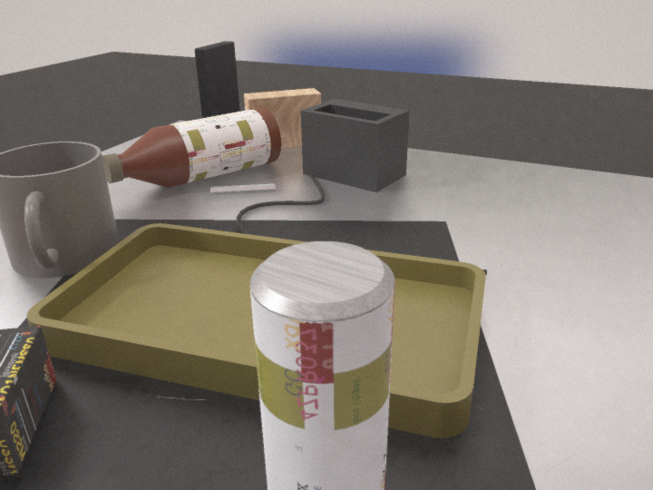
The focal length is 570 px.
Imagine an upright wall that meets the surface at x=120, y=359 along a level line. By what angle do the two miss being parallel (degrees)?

0

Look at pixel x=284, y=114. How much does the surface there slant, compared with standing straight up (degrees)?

0

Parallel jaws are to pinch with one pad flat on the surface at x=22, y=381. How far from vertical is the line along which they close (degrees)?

90

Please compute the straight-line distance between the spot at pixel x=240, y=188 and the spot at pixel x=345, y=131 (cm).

13.1

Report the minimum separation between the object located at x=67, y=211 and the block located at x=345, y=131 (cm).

23.5

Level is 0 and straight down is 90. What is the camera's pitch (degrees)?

27

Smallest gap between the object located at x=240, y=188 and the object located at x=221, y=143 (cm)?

2.5

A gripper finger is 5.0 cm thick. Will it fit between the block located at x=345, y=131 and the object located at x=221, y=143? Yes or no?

No.

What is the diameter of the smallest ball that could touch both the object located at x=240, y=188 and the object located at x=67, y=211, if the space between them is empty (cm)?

12.2

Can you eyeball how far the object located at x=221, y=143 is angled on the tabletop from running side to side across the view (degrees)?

37

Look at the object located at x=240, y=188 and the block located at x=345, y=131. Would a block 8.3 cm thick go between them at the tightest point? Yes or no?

No.

